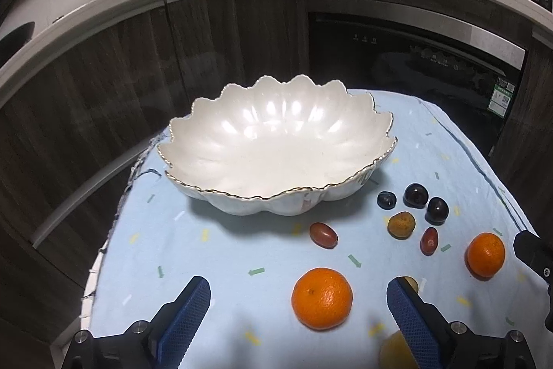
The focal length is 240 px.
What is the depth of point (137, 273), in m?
0.20
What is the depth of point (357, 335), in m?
0.17
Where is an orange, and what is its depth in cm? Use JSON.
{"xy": [322, 293], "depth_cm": 15.8}
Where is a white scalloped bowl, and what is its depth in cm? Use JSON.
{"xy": [272, 146], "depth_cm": 32.0}
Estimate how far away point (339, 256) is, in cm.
21.5
